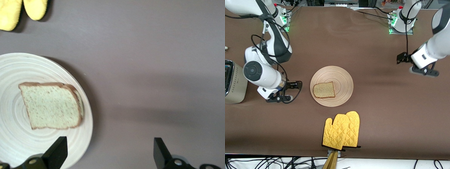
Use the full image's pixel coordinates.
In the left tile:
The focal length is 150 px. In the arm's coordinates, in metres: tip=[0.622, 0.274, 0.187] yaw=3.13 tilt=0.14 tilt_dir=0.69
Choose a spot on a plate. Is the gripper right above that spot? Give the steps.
Plate: at (21, 71)
Going straight down, the gripper lands at: (124, 96)
Error right in the picture: about -0.226 m
Error up in the picture: about 0.061 m
Picture right, in the arm's axes = (cos(yaw), sin(yaw)) = (cos(3.13), sin(3.13)) = (-1.000, 0.012)
Picture up, in the arm's axes = (-sin(yaw), cos(yaw)) = (-0.012, -1.000)
Move = error right * picture right + error up * picture up = -0.226 * (-1.000, 0.012) + 0.061 * (-0.012, -1.000) = (0.225, -0.064) m
Goal = tip + move = (0.622, 0.274) + (0.225, -0.064) = (0.847, 0.210) m
Length of the move = sqrt(0.225^2 + (-0.064)^2) = 0.234 m
Lined up (within 0.02 m)? 0.234 >= 0.02, so no
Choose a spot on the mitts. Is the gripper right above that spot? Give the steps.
Mitts: at (10, 12)
Going straight down, the gripper lands at: (124, 96)
Error right in the picture: about -0.235 m
Error up in the picture: about 0.183 m
Picture right, in the arm's axes = (cos(yaw), sin(yaw)) = (cos(3.13), sin(3.13)) = (-1.000, 0.012)
Picture up, in the arm's axes = (-sin(yaw), cos(yaw)) = (-0.012, -1.000)
Move = error right * picture right + error up * picture up = -0.235 * (-1.000, 0.012) + 0.183 * (-0.012, -1.000) = (0.233, -0.186) m
Goal = tip + move = (0.622, 0.274) + (0.233, -0.186) = (0.855, 0.088) m
Length of the move = sqrt(0.233^2 + (-0.186)^2) = 0.298 m
Lined up (within 0.02 m)? 0.298 >= 0.02, so no
